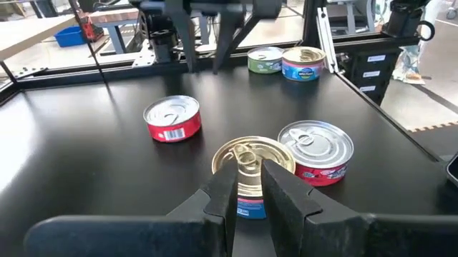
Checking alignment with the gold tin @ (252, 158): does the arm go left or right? Relative to the end effector, the gold tin @ (252, 158) falls on the right.
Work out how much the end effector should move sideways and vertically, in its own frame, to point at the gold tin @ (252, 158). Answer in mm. The in-plane displacement from the gripper axis to the gold tin @ (252, 158) amounts to 12 mm to the right and 57 mm down.
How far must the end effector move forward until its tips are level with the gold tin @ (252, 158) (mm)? In the gripper's forward direction, the gap from the tips to the gold tin @ (252, 158) measures 126 mm.
